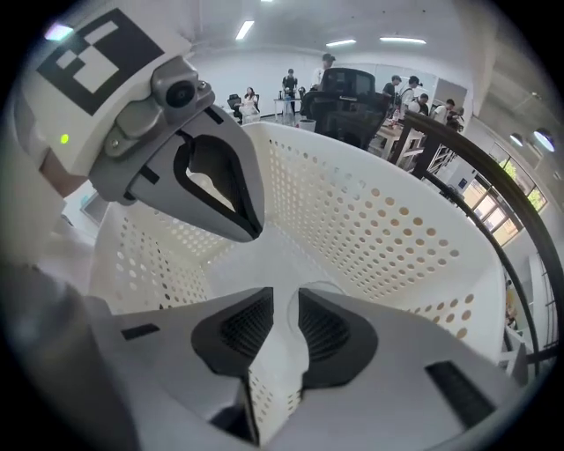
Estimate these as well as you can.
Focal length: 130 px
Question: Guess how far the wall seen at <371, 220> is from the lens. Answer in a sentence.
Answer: The wall seen at <371, 220> is at a depth of 5.1 inches.

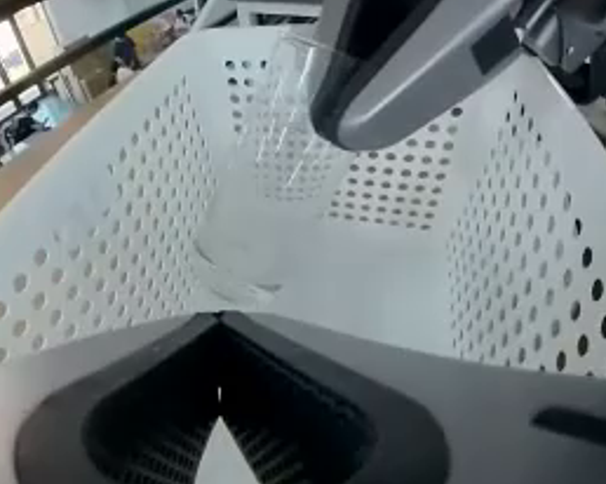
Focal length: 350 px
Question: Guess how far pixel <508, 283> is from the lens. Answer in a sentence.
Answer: Pixel <508, 283> is at a depth of 8.9 inches.

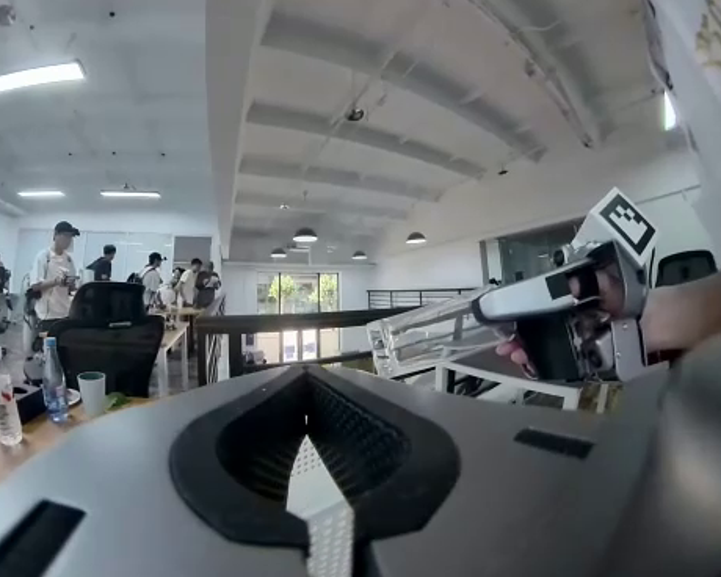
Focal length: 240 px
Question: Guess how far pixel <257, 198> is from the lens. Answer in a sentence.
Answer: Pixel <257, 198> is at a depth of 183.7 inches.

